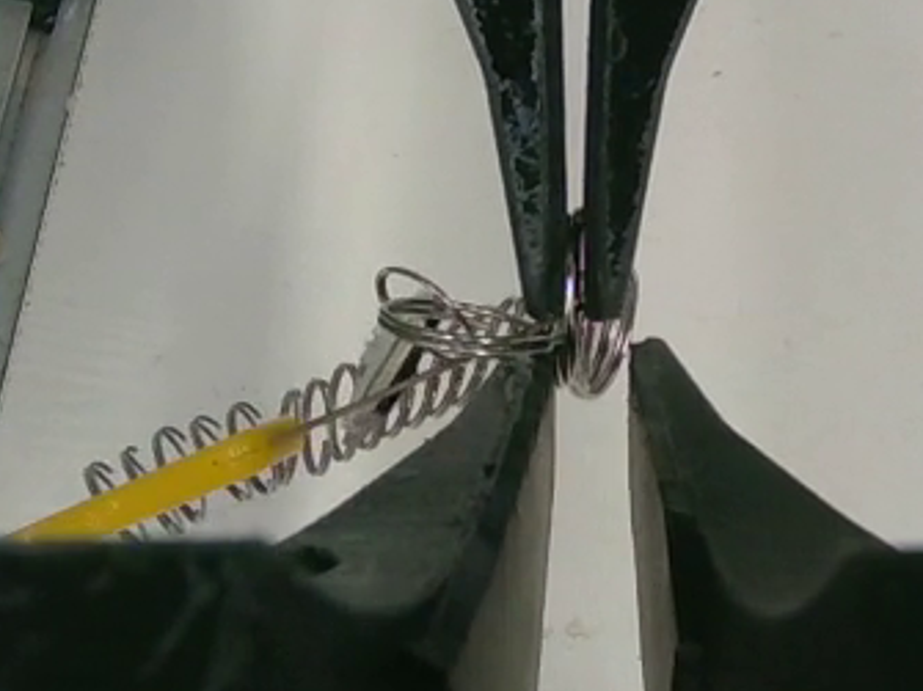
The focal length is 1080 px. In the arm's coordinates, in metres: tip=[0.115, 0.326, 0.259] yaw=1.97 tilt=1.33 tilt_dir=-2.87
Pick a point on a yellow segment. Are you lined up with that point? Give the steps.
Yellow segment: pixel (241, 458)
Where the gripper would land, going straight down: (591, 359)
Offset right in the picture ~ -0.041 m
Offset up in the picture ~ -0.013 m
Picture right, in the arm's axes = (cos(yaw), sin(yaw)) = (cos(1.97), sin(1.97)) = (-0.389, 0.921)
Picture up, in the arm's axes = (-sin(yaw), cos(yaw)) = (-0.921, -0.389)
Move = offset right * picture right + offset up * picture up = -0.041 * (-0.389, 0.921) + (-0.013) * (-0.921, -0.389) = (0.028, -0.033) m
Goal = tip + move = (0.115, 0.326) + (0.028, -0.033) = (0.143, 0.293) m
Length of the move = sqrt(0.028**2 + (-0.033)**2) = 0.043 m
Lined up (within 0.02 m)? 0.043 >= 0.02, so no
